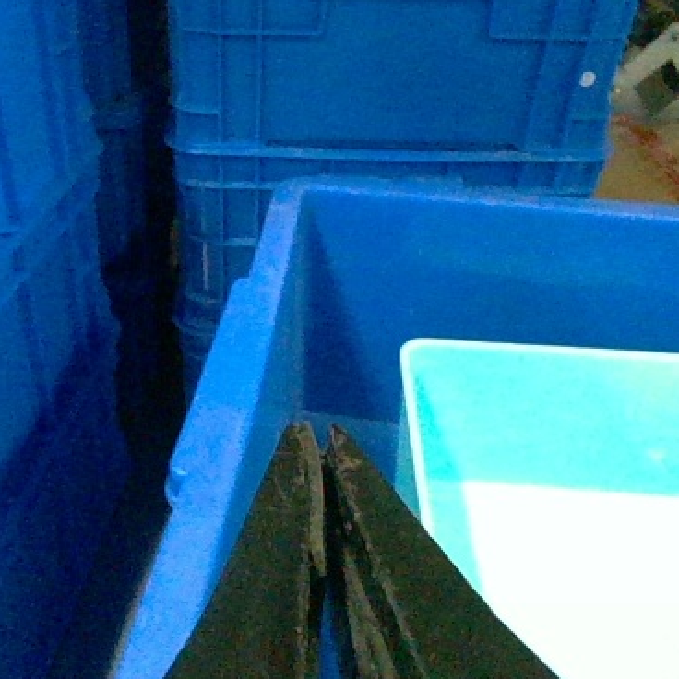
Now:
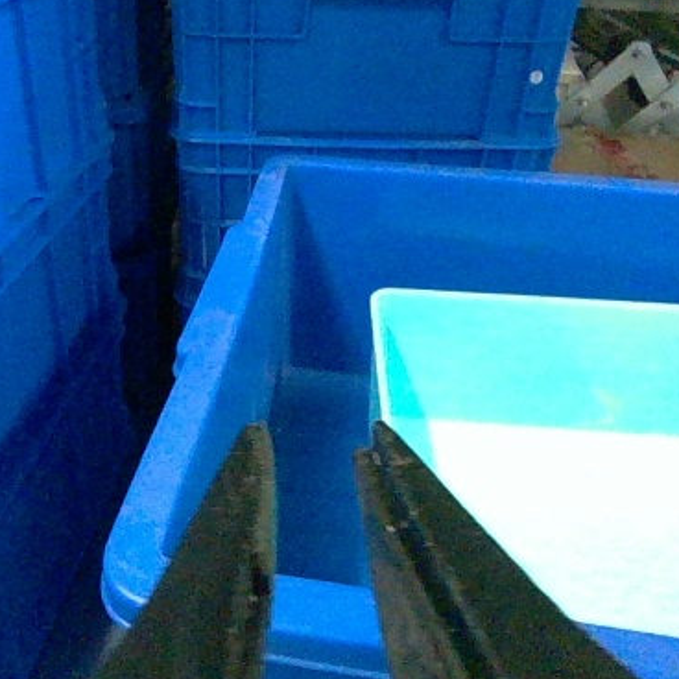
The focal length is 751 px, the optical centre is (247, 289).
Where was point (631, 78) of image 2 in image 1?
[669, 63]
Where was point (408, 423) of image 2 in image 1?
[442, 487]
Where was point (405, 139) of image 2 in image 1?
[433, 149]
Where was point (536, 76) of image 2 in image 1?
[587, 78]
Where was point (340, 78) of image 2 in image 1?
[361, 80]
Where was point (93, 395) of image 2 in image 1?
[82, 435]
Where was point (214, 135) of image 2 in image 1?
[217, 146]
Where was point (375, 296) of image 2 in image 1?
[406, 348]
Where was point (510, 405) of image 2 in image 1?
[556, 465]
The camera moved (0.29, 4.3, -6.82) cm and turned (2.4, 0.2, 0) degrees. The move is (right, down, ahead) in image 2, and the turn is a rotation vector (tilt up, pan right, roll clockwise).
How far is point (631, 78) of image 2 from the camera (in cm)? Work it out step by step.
In image 1: (669, 63)
Lens distortion: small
With the camera's turn undone = (669, 63) rotated by (-2.4, -0.2, 0) degrees = (661, 97)
Disparity in x = 661 − 631 = 30 px
Pixels from centre = 661 − 247 = 414 px
Depth = (focal length × move right − pixels from centre × move ahead) ÷ disparity = (751 × 0.29 − 414 × (-6.82)) ÷ 30 = (217.79 − (-2823.48)) ÷ 30 = 3041.27 ÷ 30 = 101.4 cm
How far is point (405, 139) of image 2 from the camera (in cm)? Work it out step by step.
In image 1: (433, 149)
Lens distortion: small
With the camera's turn undone = (433, 149) rotated by (-2.4, -0.2, 0) degrees = (429, 181)
Disparity in y = 181 − 139 = 42 px
Pixels from centre = 181 − 289 = -108 px
Depth = (focal length × move down − pixels from centre × move ahead) ÷ disparity = (751 × 4.3 − (-108) × (-6.82)) ÷ 42 = (3229.3 − 736.56) ÷ 42 = 2492.74 ÷ 42 = 59.4 cm
